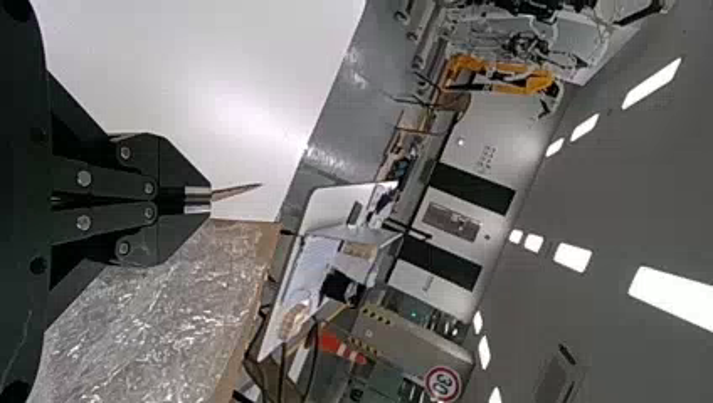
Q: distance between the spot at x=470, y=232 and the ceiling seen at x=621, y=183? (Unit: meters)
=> Approx. 6.15 metres
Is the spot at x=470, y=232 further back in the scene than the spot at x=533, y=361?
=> Yes
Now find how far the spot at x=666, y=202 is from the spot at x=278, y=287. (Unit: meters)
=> Approx. 3.72 metres
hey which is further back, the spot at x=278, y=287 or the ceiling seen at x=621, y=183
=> The ceiling seen at x=621, y=183
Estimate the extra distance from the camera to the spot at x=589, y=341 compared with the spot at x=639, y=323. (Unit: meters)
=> Approx. 0.63 metres
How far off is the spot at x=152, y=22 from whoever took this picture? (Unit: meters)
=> Approx. 0.31 metres
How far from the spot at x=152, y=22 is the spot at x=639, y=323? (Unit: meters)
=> Approx. 3.72 metres
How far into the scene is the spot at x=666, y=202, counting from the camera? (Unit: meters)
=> Approx. 3.24 metres
